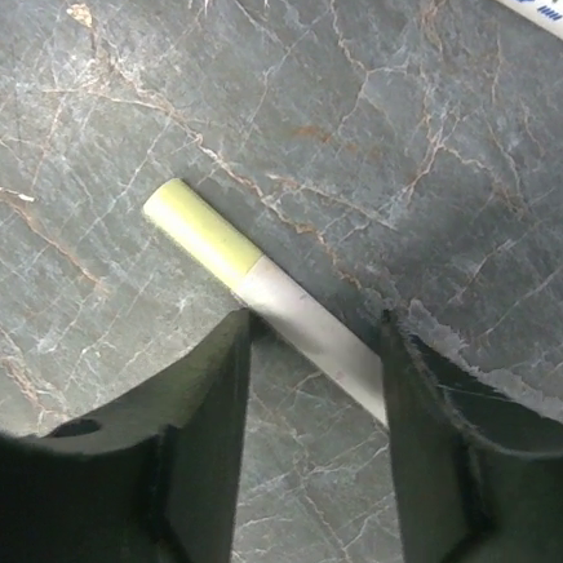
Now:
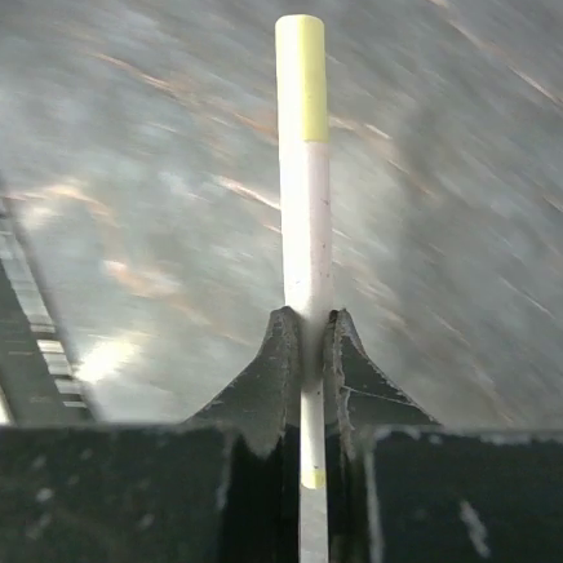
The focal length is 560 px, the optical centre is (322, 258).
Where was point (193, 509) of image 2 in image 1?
on the gripper
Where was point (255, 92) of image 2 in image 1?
out of view
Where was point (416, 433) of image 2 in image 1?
on the gripper
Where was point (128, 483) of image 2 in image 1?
on the gripper
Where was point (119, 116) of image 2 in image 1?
out of view
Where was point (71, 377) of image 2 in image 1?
out of view
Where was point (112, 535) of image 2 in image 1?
on the gripper
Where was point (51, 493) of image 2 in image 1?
on the gripper
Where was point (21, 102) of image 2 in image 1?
out of view
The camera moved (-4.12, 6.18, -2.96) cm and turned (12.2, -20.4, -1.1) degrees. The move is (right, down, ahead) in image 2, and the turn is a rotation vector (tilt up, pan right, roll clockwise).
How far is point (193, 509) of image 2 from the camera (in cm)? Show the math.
Same point in image 1: it moves with the camera, so can't triangulate
Depth by eye ≈ 3.1 cm
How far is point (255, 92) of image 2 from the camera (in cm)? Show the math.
Same point in image 1: out of view, so can't triangulate
Depth by eye ≈ 21.3 cm
